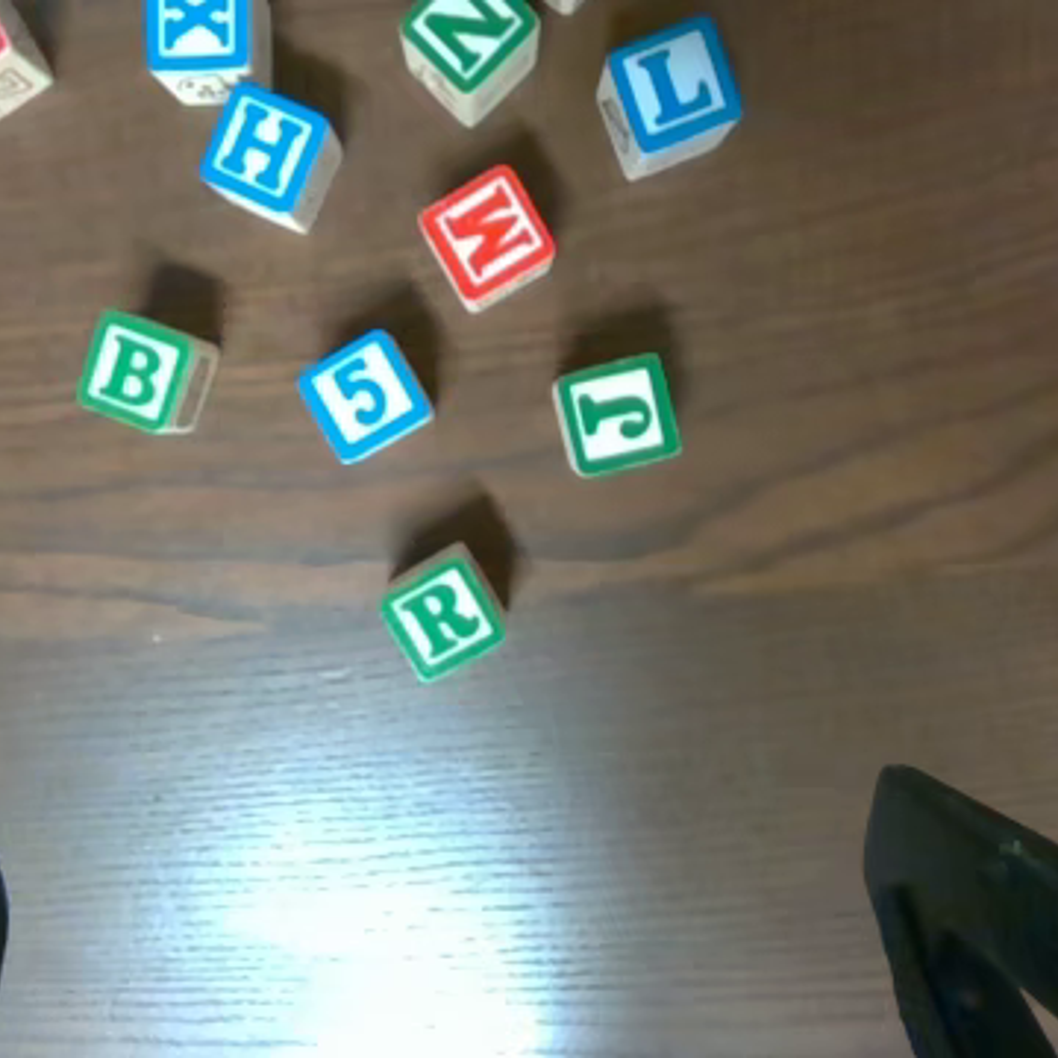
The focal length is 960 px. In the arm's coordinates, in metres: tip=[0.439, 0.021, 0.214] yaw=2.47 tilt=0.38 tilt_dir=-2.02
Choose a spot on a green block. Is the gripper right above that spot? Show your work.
Green block: pixel (442, 606)
Going straight down, the gripper lands at: (462, 604)
Offset right in the image: about -0.006 m
Offset up in the image: about 0.000 m
Image right, in the arm's axes = (cos(yaw), sin(yaw)) = (cos(2.47), sin(2.47)) = (-0.783, 0.622)
Image up, in the arm's axes = (-sin(yaw), cos(yaw)) = (-0.622, -0.783)
Move = offset right * image right + offset up * image up = -0.006 * (-0.783, 0.622) + 0.000 * (-0.622, -0.783) = (0.005, -0.004) m
Goal = tip + move = (0.439, 0.021) + (0.005, -0.004) = (0.444, 0.017) m
Distance to move = sqrt(0.005^2 + (-0.004)^2) = 0.006 m
Lined up (within 0.02 m)? 0.006 < 0.02, so yes
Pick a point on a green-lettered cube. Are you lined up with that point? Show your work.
Green-lettered cube: pixel (154, 362)
Going straight down, the gripper lands at: (462, 604)
Offset right in the image: about -0.092 m
Offset up in the image: about 0.072 m
Image right, in the arm's axes = (cos(yaw), sin(yaw)) = (cos(2.47), sin(2.47)) = (-0.783, 0.622)
Image up, in the arm's axes = (-sin(yaw), cos(yaw)) = (-0.622, -0.783)
Move = offset right * image right + offset up * image up = -0.092 * (-0.783, 0.622) + 0.072 * (-0.622, -0.783) = (0.027, -0.114) m
Goal = tip + move = (0.439, 0.021) + (0.027, -0.114) = (0.466, -0.093) m
Distance to move = sqrt(0.027^2 + (-0.114)^2) = 0.117 m
Lined up (within 0.02 m)? 0.117 >= 0.02, so no
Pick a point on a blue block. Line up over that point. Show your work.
Blue block: pixel (362, 392)
Going straight down, the gripper lands at: (462, 604)
Offset right in the image: about -0.030 m
Offset up in the image: about 0.063 m
Image right, in the arm's axes = (cos(yaw), sin(yaw)) = (cos(2.47), sin(2.47)) = (-0.783, 0.622)
Image up, in the arm's axes = (-sin(yaw), cos(yaw)) = (-0.622, -0.783)
Move = offset right * image right + offset up * image up = -0.030 * (-0.783, 0.622) + 0.063 * (-0.622, -0.783) = (-0.016, -0.068) m
Goal = tip + move = (0.439, 0.021) + (-0.016, -0.068) = (0.423, -0.047) m
Distance to move = sqrt((-0.016)^2 + (-0.068)^2) = 0.070 m
Lined up before moving (within 0.02 m)? 0.070 >= 0.02, so no
